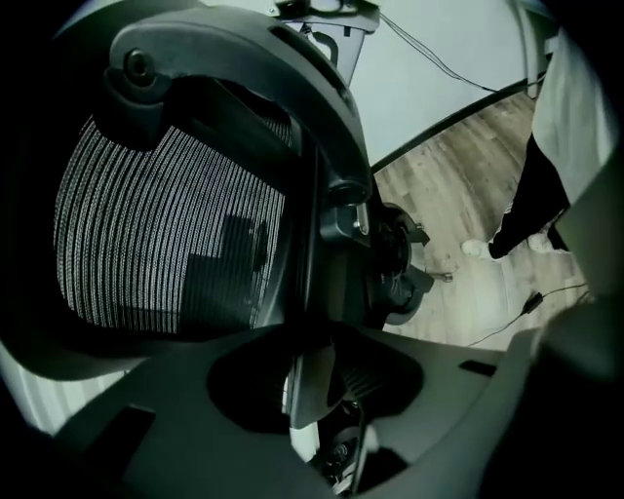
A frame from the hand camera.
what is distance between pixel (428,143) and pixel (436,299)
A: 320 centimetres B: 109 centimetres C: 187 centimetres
B
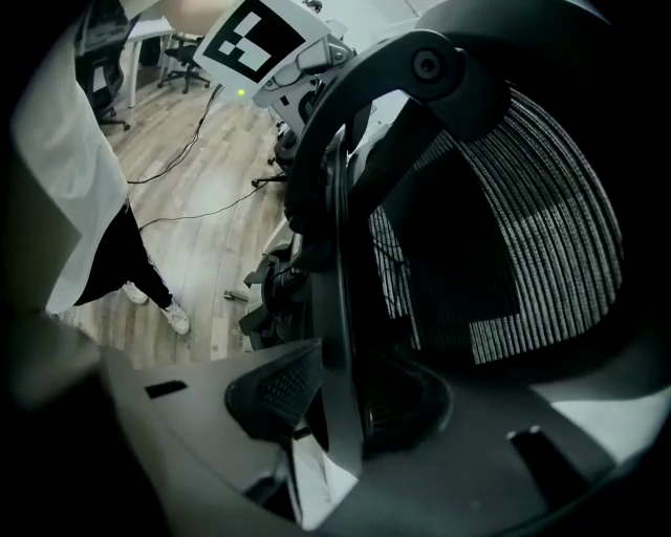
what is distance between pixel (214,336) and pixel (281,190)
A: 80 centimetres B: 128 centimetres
B
